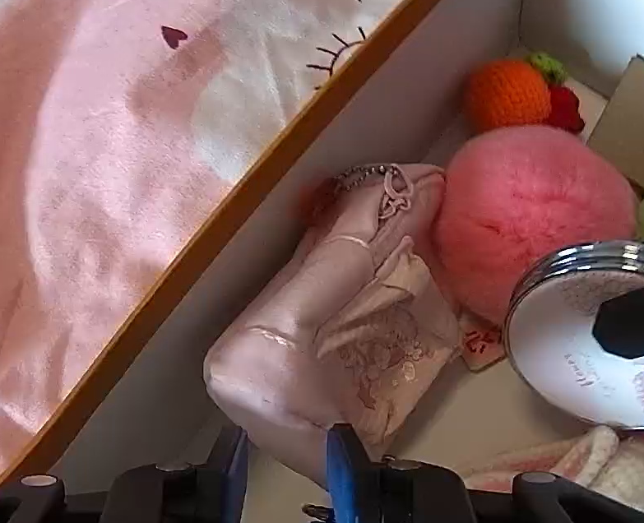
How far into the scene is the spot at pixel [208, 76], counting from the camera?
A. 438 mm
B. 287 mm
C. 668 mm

B

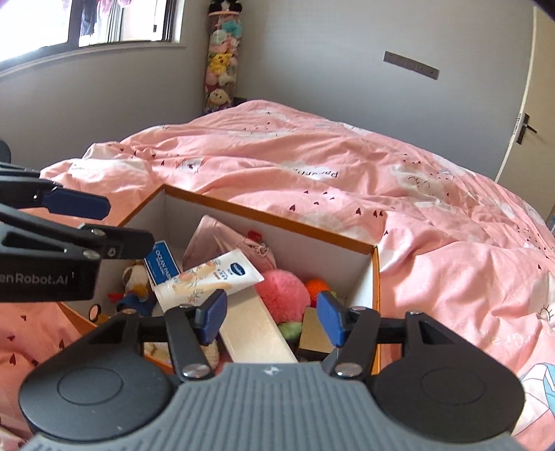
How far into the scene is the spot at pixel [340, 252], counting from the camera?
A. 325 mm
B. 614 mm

A

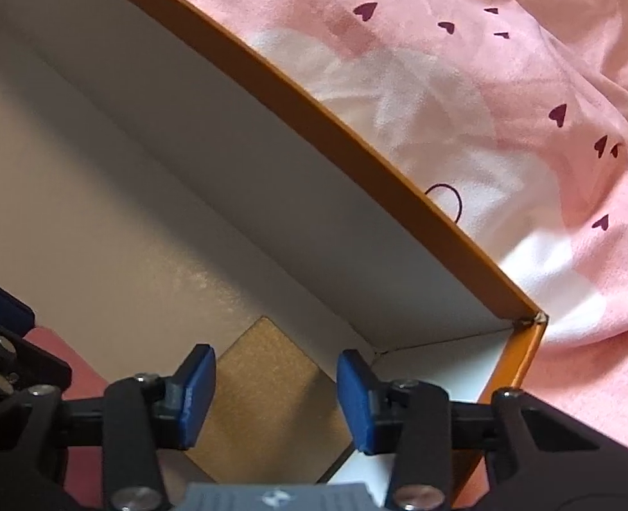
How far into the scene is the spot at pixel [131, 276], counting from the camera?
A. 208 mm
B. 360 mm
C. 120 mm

A

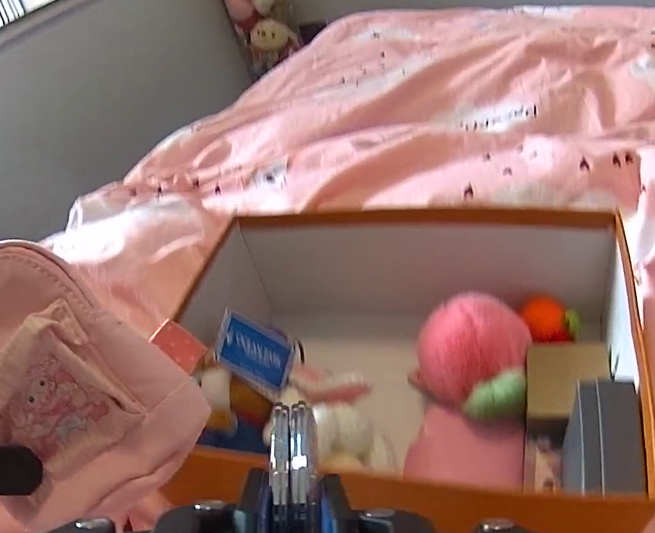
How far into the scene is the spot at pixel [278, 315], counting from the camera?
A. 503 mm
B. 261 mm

A

